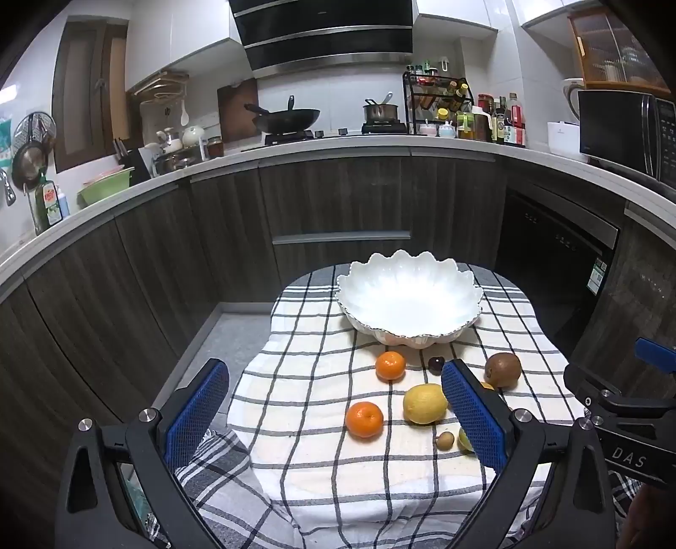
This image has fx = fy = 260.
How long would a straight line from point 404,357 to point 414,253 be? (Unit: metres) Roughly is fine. 0.74 m
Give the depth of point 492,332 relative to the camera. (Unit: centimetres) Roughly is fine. 44 cm
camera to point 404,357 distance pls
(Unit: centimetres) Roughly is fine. 42 cm
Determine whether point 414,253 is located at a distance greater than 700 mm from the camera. yes
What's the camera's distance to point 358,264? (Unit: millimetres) 573 mm
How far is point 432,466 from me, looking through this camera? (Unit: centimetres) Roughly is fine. 25 cm
